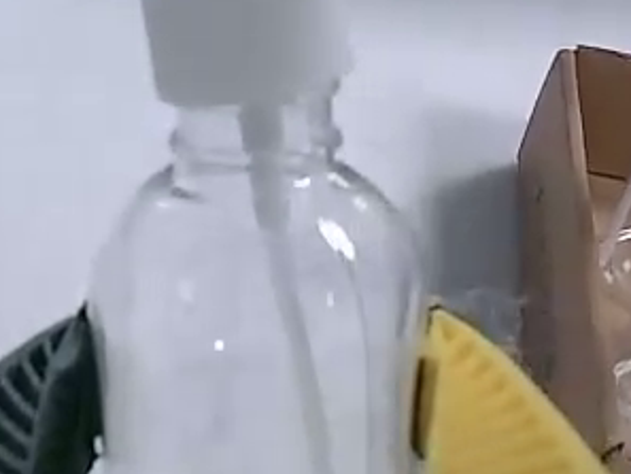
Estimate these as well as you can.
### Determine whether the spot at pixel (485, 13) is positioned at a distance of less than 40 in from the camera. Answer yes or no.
Yes.

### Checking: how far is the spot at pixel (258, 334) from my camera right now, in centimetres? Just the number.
11.0

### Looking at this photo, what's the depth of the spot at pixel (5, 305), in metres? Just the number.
0.279

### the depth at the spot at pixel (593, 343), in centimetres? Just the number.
24.4

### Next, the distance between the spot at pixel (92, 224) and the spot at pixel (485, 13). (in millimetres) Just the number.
205

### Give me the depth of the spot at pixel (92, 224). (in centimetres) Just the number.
30.4

